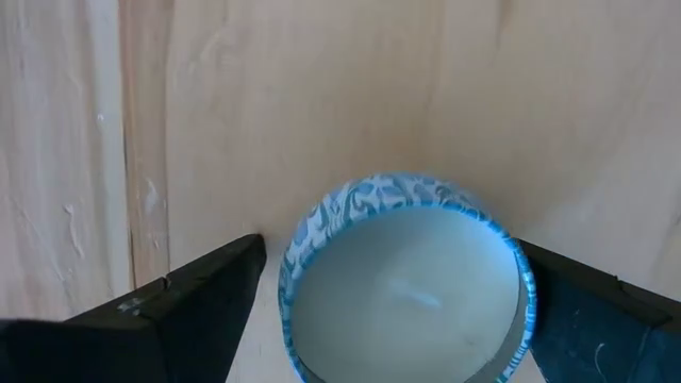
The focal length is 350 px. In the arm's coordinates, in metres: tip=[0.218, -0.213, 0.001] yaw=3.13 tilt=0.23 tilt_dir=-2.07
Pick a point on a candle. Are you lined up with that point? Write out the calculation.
Candle: pixel (410, 293)
Where the gripper would land: (374, 254)
Gap right in the picture ≈ 0.004 m
Gap up in the picture ≈ -0.002 m
Picture right, in the arm's axes = (cos(yaw), sin(yaw)) = (cos(3.13), sin(3.13)) = (-1.000, 0.012)
Picture up, in the arm's axes = (-sin(yaw), cos(yaw)) = (-0.012, -1.000)
Move = gap right × picture right + gap up × picture up = 0.004 × (-1.000, 0.012) + (-0.002) × (-0.012, -1.000) = (-0.004, 0.002) m
Target = tip + move = (0.218, -0.213) + (-0.004, 0.002) = (0.214, -0.211) m
Length of the move = √((-0.004)² + 0.002²) = 0.004 m
Lined up (within 0.02 m)? 0.004 < 0.02, so yes
